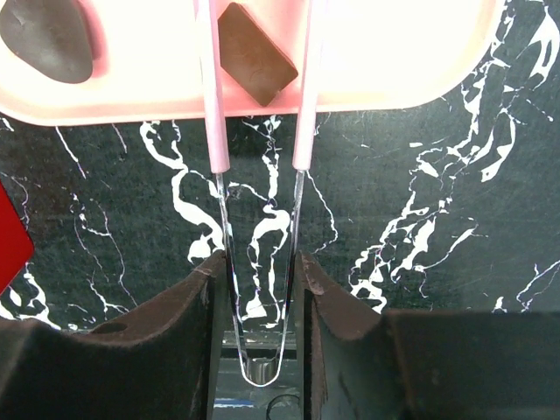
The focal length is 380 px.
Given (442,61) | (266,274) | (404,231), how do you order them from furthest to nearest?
(266,274), (404,231), (442,61)

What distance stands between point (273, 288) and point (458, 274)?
119 mm

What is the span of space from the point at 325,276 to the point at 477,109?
0.123 meters

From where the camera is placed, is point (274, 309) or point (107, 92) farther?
point (274, 309)

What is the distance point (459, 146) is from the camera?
0.621 feet

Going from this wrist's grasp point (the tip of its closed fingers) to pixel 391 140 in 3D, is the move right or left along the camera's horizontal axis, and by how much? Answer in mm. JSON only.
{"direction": "right", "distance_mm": 63}

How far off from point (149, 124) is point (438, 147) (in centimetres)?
14.4

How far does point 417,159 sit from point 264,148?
78 millimetres

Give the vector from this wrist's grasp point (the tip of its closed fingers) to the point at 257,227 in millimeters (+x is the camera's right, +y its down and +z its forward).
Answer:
(-5, -9, 71)

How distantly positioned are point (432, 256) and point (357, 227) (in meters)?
0.054

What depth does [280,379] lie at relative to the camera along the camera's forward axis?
309 mm

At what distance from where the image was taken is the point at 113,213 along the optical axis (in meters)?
0.215

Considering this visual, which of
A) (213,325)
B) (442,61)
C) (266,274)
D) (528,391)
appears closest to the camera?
(528,391)

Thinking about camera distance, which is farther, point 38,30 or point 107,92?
point 107,92

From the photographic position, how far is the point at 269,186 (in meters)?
0.204

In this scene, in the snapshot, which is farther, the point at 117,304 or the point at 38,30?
the point at 117,304

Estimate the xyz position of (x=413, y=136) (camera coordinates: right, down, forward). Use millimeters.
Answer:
(66, -36, 187)

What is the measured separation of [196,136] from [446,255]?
0.533ft

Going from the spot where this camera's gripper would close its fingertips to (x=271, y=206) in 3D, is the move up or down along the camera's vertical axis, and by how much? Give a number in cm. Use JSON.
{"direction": "up", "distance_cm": 2.1}

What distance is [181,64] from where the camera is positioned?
6.47 inches

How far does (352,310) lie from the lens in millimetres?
85

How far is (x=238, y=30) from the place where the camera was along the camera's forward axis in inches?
5.61

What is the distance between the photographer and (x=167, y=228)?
22.1 cm

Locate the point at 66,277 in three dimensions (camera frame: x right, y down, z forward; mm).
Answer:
(-139, 44, 244)

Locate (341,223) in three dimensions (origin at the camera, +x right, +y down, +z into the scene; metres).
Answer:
(0.035, 0.008, 0.218)

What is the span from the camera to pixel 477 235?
22.2 cm

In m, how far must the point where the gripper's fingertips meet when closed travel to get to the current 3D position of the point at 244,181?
0.064
